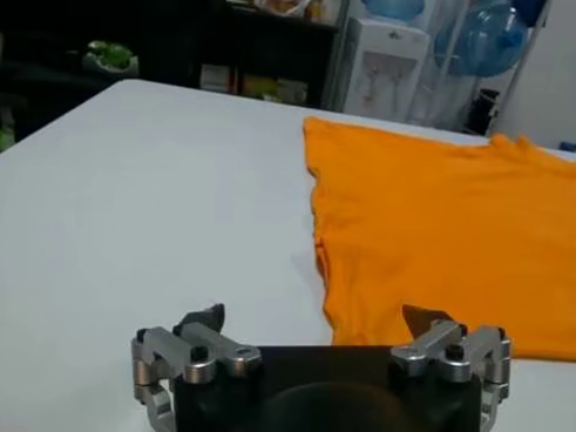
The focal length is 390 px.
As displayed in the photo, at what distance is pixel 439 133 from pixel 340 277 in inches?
19.27

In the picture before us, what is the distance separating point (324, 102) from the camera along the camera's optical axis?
1.81 m

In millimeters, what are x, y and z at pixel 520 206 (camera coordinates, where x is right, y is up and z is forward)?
(276, 12, 450)

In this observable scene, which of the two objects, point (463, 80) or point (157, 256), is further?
point (463, 80)

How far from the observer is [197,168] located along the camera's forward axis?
41.8cm

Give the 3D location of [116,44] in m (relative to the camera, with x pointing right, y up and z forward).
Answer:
(-0.759, 0.761, 1.718)

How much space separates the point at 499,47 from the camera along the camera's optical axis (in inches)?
58.81

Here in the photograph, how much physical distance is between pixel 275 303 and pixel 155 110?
38.9 centimetres

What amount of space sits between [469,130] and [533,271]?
191.7cm

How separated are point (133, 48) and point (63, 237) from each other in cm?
166.7

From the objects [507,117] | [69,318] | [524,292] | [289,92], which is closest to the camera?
[69,318]

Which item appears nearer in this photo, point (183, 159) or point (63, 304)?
point (63, 304)

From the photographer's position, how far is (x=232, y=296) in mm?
265

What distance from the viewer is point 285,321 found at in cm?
25.3

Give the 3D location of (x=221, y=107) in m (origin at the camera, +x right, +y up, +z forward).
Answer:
(-0.104, 0.169, 0.605)

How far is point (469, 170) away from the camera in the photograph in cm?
52.7

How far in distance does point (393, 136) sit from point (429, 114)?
1.70 metres

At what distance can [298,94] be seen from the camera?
1896mm

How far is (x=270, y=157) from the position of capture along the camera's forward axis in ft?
1.55

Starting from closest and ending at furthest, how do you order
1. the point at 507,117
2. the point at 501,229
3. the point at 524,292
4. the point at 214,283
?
the point at 214,283
the point at 524,292
the point at 501,229
the point at 507,117

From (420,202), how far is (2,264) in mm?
376

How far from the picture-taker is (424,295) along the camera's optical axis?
29.1cm

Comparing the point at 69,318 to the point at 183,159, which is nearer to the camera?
the point at 69,318
